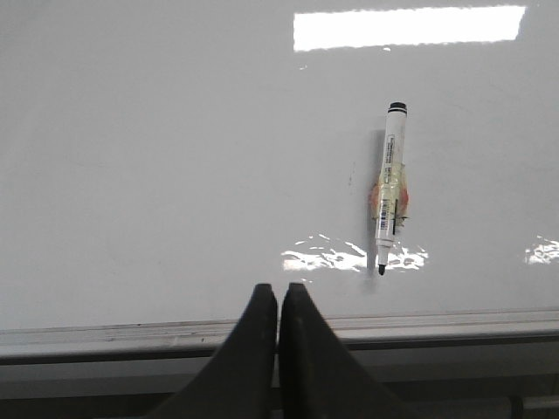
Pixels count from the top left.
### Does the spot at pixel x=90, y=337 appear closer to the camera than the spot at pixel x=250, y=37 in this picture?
yes

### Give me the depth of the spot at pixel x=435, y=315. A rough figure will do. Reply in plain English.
Seen from the camera, the spot at pixel x=435, y=315 lies at a depth of 34 cm.

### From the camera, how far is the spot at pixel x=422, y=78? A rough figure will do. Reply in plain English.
The picture puts the spot at pixel x=422, y=78 at a depth of 38 cm.

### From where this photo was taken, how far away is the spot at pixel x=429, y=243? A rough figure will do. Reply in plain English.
Looking through the camera, the spot at pixel x=429, y=243 is about 35 cm away.

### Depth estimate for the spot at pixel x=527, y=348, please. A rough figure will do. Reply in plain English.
The spot at pixel x=527, y=348 is at a depth of 35 cm.

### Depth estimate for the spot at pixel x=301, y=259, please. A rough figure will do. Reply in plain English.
From the viewpoint of this photo, the spot at pixel x=301, y=259 is 34 cm away.

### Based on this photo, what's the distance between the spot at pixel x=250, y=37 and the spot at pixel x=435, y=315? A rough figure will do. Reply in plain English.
The straight-line distance between the spot at pixel x=250, y=37 and the spot at pixel x=435, y=315 is 28 cm.

